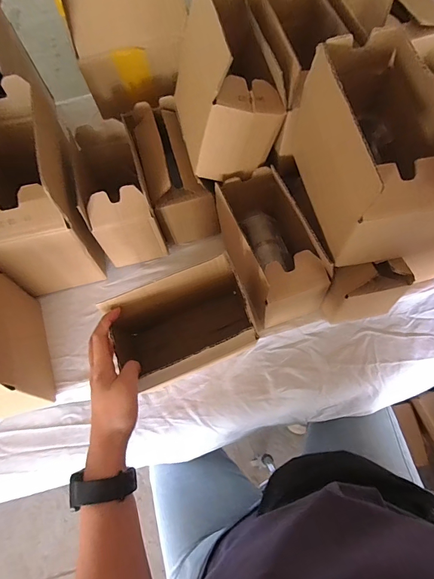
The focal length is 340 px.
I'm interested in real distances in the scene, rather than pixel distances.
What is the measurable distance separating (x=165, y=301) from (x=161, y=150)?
0.844 ft

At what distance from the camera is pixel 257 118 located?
40.5 cm

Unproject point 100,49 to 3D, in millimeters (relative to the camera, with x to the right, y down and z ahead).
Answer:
(-184, -378, 545)

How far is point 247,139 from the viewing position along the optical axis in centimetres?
43.1

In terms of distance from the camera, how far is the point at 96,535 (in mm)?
314

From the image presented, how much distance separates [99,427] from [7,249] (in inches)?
11.40

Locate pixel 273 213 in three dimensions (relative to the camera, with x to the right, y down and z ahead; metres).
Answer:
(0.089, -0.119, 0.541)

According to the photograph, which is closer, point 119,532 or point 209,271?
point 119,532

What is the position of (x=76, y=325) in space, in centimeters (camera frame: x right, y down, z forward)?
(-23.8, 6.0, 58.6)

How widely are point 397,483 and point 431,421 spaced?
0.59m

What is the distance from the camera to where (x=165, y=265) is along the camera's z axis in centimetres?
61.7

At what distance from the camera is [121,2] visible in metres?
0.51

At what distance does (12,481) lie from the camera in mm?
505

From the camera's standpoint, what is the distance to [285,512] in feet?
1.17

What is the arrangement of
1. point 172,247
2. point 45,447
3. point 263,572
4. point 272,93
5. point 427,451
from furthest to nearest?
point 427,451 > point 172,247 > point 45,447 > point 272,93 > point 263,572

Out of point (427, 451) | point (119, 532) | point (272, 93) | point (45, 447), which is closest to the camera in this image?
point (119, 532)

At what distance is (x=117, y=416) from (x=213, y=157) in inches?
13.16

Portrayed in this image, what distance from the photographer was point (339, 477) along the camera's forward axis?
450 mm

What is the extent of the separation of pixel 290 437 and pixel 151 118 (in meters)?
0.94

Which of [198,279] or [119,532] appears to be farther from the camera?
[198,279]

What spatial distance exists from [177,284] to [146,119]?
1.036ft

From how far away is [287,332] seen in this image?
1.784ft
